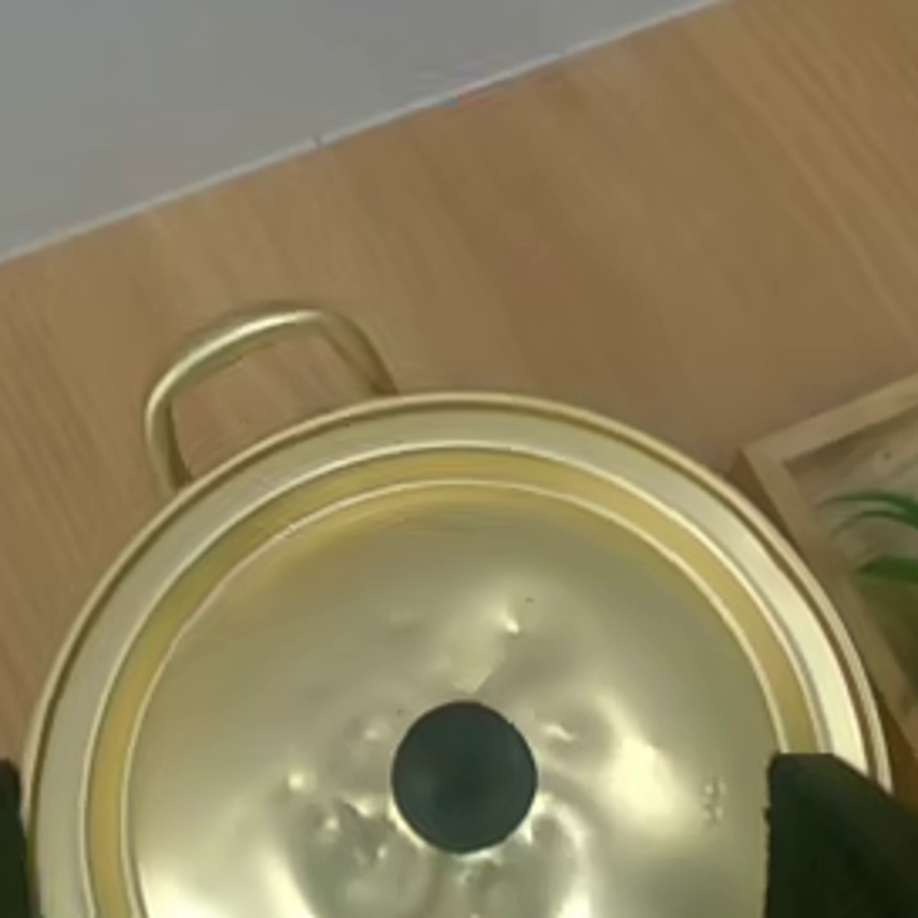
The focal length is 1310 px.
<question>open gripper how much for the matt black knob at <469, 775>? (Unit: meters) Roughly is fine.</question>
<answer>0.03</answer>
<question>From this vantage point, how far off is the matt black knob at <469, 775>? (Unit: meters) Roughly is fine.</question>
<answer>0.25</answer>
